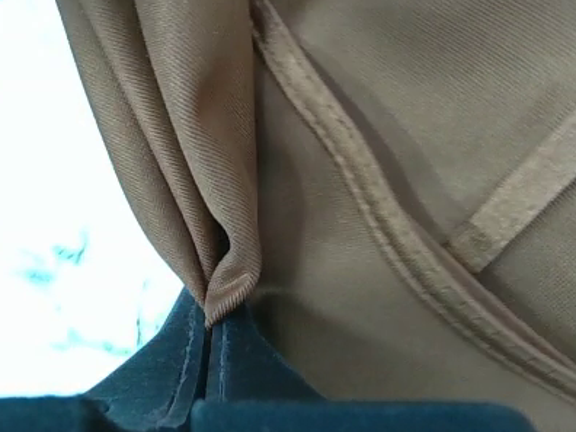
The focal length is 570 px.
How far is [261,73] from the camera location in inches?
5.23

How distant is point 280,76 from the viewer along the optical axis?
129mm

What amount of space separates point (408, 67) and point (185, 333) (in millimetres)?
69

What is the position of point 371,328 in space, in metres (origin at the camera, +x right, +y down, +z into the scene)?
(0.019, 0.026, 0.133)

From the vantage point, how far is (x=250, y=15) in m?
0.13

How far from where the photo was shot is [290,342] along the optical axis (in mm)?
144

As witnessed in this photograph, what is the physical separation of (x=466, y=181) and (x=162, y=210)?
0.213 feet

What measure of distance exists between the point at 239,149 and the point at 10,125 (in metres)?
0.10

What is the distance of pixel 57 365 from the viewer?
19.8cm

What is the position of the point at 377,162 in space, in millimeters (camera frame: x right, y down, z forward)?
(19, -11, 124)

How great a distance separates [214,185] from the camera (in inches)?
4.73

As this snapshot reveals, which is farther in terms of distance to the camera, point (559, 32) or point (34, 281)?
point (34, 281)

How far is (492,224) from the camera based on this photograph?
0.12m

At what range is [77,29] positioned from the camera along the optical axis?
0.426 feet

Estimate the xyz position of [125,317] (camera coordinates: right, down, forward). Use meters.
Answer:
(-0.051, 0.032, 0.176)

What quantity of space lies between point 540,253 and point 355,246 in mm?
37

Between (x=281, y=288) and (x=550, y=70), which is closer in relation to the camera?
(x=550, y=70)

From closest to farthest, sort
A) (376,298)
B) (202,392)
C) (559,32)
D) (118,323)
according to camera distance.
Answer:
(202,392) → (559,32) → (376,298) → (118,323)

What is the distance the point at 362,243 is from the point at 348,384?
3.6 cm

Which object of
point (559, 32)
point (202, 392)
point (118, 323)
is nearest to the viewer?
point (202, 392)

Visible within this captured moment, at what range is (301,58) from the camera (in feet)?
0.41

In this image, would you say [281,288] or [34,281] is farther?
[34,281]

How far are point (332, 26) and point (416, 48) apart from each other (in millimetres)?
19
